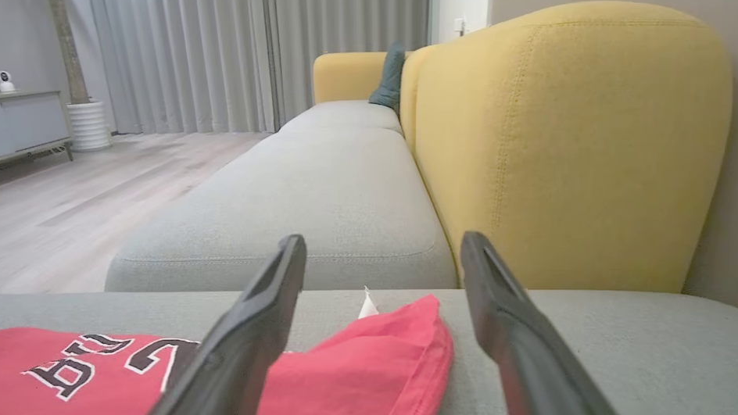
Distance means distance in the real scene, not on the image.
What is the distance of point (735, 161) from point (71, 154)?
139.30 inches

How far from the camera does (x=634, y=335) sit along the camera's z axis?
33.5 cm

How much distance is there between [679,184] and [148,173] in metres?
2.571

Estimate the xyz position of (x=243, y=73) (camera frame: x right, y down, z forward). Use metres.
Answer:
(-1.147, -1.225, 3.569)

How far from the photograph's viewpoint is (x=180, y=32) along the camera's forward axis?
3.475 metres

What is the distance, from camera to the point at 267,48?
11.407 ft

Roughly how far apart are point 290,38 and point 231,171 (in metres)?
2.913

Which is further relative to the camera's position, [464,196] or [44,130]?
[44,130]

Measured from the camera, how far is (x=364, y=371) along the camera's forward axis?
231mm

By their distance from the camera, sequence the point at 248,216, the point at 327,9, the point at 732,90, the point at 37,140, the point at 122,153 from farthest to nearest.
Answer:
the point at 327,9, the point at 122,153, the point at 37,140, the point at 248,216, the point at 732,90

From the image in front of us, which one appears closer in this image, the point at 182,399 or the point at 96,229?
the point at 182,399

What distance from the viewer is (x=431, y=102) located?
1.036 meters

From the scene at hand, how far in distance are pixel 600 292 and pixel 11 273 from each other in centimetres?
163.7

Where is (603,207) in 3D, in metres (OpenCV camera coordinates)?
(0.293, 0.000, 0.470)

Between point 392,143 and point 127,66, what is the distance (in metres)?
3.430

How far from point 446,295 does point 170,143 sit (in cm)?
337.9

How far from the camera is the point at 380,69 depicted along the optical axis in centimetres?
260.5

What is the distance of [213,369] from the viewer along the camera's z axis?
7.0 centimetres

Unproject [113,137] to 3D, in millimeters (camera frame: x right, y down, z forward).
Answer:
(-2433, -671, 3703)

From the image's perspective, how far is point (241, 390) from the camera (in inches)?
2.77

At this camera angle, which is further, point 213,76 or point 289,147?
point 213,76

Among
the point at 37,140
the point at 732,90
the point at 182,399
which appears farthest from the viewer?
the point at 37,140

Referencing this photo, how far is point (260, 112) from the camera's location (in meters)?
3.658
